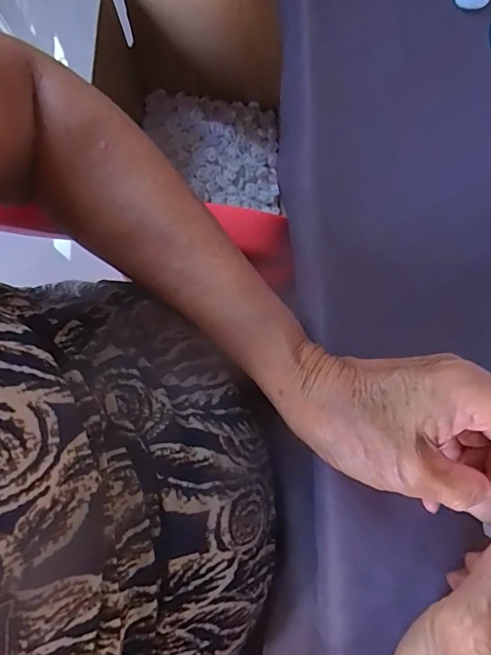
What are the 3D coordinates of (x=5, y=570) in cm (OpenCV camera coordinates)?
(-8.3, 8.5, 16.6)

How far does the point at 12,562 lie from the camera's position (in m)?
0.17

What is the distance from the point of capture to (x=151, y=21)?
2.221 ft

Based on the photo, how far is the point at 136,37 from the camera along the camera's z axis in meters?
0.70

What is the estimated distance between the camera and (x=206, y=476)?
265mm

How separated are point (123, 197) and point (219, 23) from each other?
580mm

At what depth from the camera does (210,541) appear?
0.842 feet

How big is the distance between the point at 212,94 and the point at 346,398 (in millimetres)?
746

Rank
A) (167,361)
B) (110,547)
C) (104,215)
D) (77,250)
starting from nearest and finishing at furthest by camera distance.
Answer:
(110,547), (104,215), (167,361), (77,250)

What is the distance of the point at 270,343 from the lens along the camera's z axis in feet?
0.76

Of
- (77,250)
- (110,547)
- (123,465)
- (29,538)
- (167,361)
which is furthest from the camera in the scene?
(77,250)

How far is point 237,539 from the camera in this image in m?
0.27

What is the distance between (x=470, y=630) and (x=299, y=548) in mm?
135

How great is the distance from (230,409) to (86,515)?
0.411 feet

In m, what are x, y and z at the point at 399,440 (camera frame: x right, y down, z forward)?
(0.068, 0.050, 0.209)

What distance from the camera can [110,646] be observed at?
0.20m

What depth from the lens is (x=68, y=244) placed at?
1.665 feet

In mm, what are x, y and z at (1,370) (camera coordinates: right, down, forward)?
(-91, 16, 179)

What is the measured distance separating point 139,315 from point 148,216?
103 millimetres

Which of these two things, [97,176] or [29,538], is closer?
[29,538]

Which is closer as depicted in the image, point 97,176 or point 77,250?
point 97,176

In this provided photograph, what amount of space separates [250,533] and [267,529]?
0.090ft

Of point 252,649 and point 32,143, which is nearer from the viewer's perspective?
point 32,143
